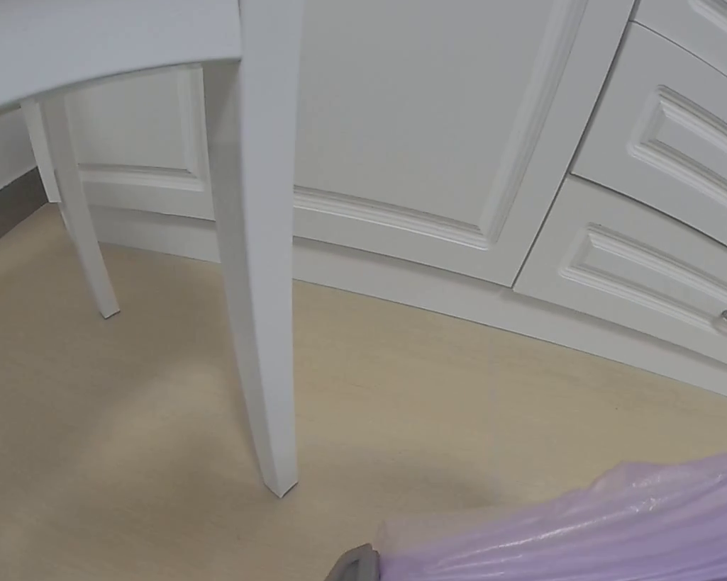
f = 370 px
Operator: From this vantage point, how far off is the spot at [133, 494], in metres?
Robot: 0.291
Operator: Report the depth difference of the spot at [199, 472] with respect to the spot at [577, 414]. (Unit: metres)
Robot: -0.124
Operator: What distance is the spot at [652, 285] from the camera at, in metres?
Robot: 0.444
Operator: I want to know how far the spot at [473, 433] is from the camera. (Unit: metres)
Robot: 0.406
